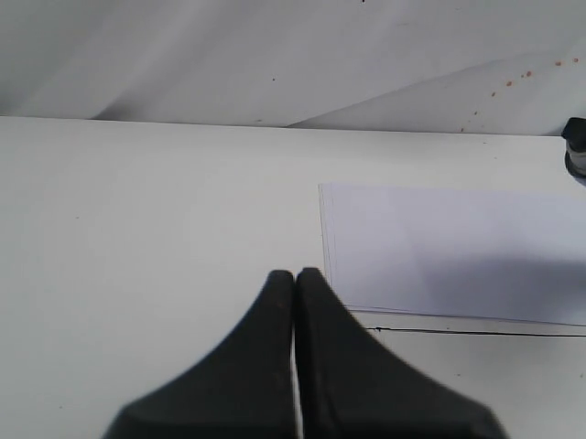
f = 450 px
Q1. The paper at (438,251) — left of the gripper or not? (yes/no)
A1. no

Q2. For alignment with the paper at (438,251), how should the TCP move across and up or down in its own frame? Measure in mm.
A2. right 144; down 136

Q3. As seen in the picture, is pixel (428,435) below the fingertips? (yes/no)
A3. yes

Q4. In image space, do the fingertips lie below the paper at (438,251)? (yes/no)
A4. yes

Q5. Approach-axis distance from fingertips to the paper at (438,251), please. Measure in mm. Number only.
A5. 304

